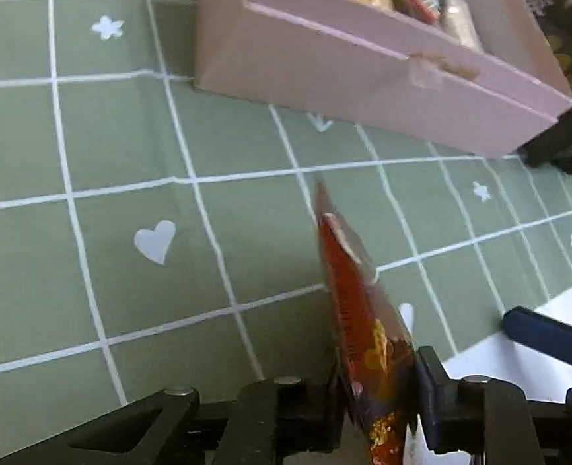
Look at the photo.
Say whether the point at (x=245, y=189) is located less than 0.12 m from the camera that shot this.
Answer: No
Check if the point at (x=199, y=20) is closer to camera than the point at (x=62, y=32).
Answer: No
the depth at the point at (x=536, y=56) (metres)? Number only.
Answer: 0.266
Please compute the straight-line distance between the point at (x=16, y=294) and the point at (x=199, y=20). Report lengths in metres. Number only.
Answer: 0.143
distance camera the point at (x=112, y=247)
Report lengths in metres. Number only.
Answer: 0.157
